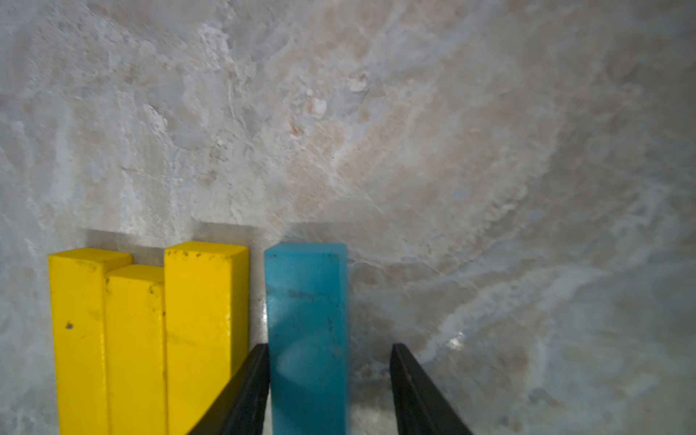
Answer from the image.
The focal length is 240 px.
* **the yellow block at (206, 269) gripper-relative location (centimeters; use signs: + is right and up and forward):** -4.9, 3.0, 1.2
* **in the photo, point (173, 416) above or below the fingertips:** below
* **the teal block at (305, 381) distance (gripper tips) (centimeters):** 1.4
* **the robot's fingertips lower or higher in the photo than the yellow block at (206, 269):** lower
